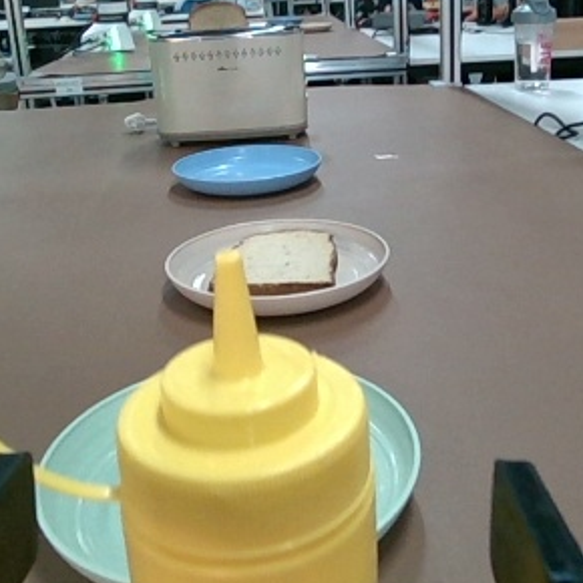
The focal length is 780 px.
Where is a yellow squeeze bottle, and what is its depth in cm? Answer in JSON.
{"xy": [244, 443], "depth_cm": 16.9}
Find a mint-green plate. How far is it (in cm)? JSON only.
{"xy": [83, 527], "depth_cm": 37.1}
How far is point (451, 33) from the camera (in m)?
1.805
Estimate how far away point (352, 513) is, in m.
0.182
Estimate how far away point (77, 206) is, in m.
0.963
